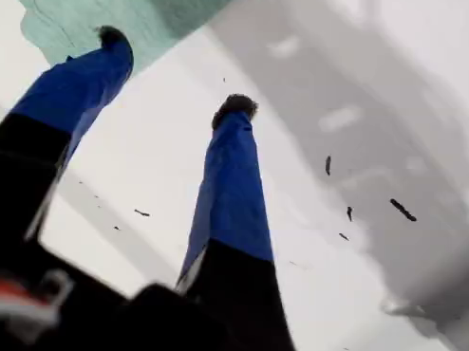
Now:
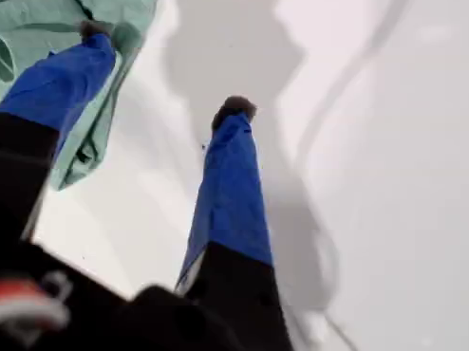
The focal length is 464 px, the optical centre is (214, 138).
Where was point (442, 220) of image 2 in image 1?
out of view
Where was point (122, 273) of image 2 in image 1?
[277, 129]
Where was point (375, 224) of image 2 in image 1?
out of view
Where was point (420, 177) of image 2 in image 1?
out of view
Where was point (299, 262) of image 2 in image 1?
out of view
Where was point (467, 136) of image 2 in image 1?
out of view
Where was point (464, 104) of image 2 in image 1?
out of view
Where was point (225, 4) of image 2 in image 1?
out of view
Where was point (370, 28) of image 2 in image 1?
out of view
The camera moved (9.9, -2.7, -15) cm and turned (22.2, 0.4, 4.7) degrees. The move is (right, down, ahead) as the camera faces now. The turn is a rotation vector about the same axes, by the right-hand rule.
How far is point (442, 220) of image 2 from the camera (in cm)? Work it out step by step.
Same point in image 1: out of view, so can't triangulate
Estimated depth ~ 26.1 cm
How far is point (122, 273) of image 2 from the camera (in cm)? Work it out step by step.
Same point in image 1: (277, 129)
Lens distortion: small
Corrected for the turn = (277, 129) rotated by (-22.2, -0.4, -4.7) degrees = (285, 311)
Parallax in x = 285 - 122 = 163 px
Pixels from centre = 285 - 214 = 71 px
Depth = (focal length * move right - pixels from centre * move ahead) / parallax = (464 * 9.9 - 71 * (-15)) / 163 = (4593.6 - (-1065)) / 163 = 5658.6 / 163 = 34.7 cm
